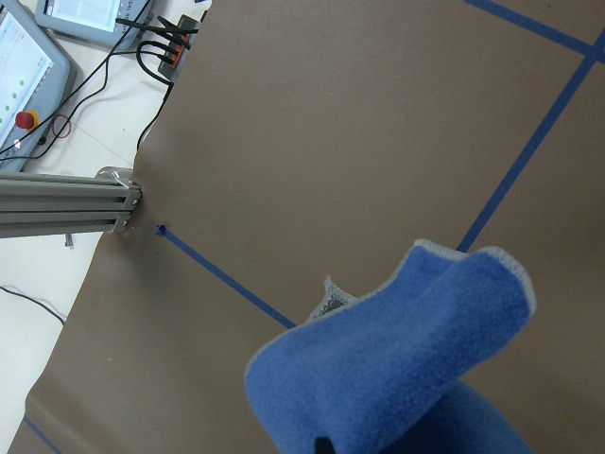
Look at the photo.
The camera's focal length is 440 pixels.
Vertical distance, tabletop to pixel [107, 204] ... 2.1 inches.
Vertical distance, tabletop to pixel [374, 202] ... 0.0 inches.
